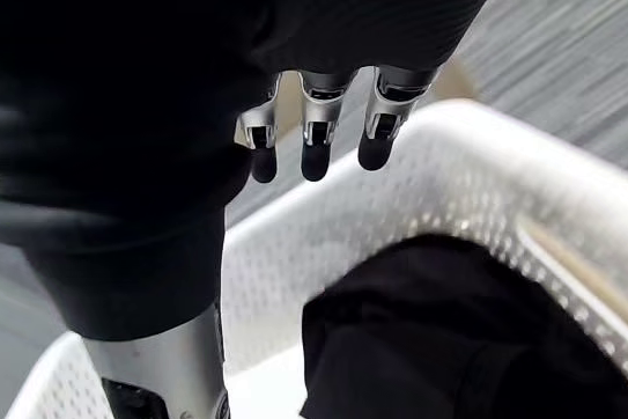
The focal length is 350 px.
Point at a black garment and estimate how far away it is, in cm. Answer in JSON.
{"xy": [462, 399], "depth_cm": 15.3}
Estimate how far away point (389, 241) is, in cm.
21.9
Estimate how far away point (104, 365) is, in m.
0.07
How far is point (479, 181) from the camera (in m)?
0.16
